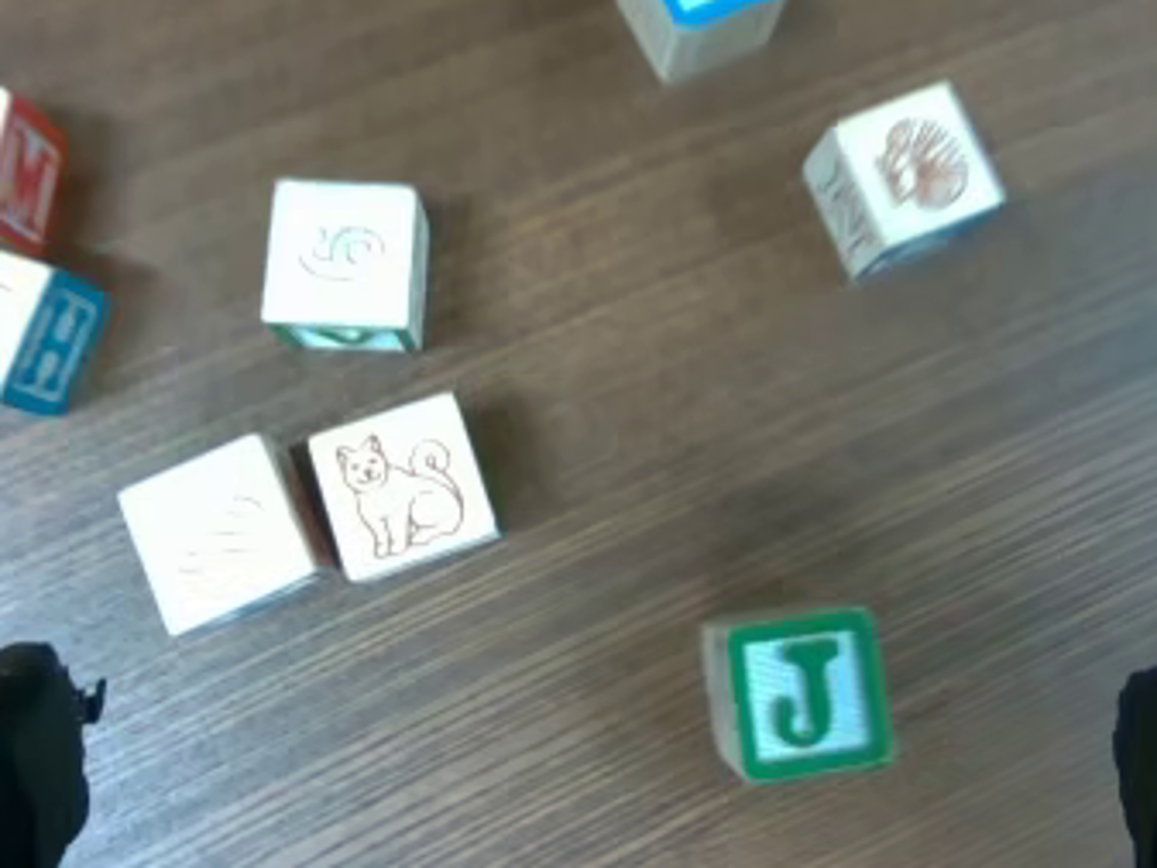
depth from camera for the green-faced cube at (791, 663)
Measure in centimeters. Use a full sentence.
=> The estimated depth of the green-faced cube at (791, 663) from the camera is 21.7 cm.
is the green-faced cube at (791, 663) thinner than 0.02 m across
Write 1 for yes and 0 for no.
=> 0
